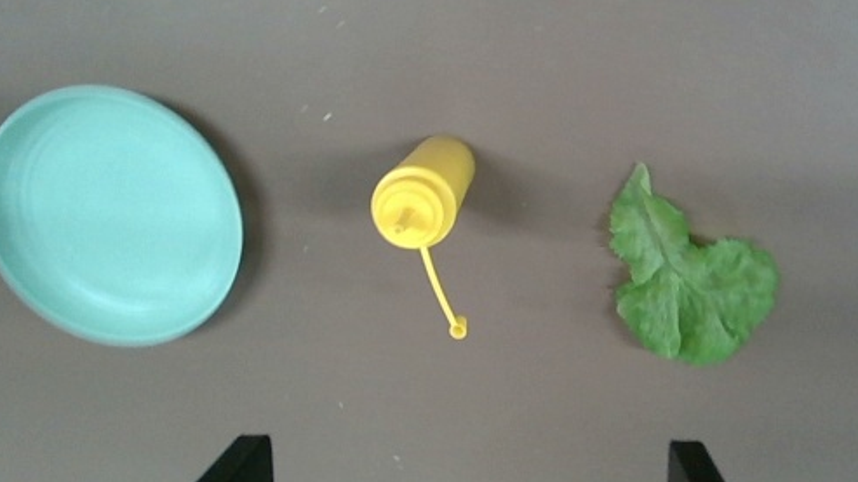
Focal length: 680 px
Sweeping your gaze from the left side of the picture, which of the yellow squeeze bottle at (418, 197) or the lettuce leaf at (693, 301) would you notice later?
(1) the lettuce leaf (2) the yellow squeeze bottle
(1)

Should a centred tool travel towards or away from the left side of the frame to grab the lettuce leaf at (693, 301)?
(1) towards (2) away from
(2)

